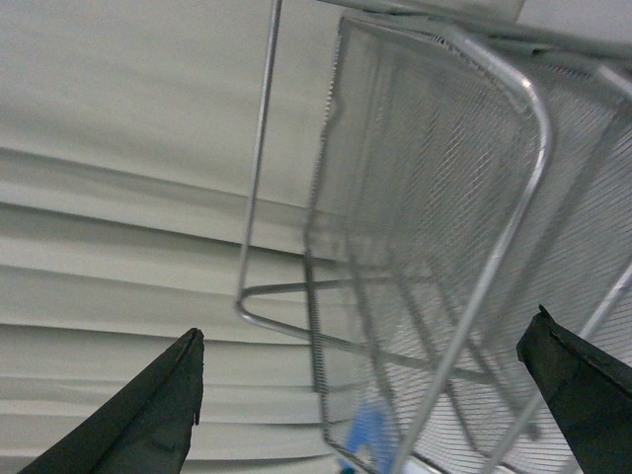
From the camera, how far is the spot at pixel column 95, row 72? (Unit: centimetres) -> 40.5
Next, the distance between the spot at pixel column 298, row 47 and the spot at pixel column 193, row 291. (Unit: centimetres) -> 34.0
Tell me which of the spot at pixel column 298, row 47 and the spot at pixel column 441, row 44 is more distant from the lens. -> spot at pixel column 298, row 47
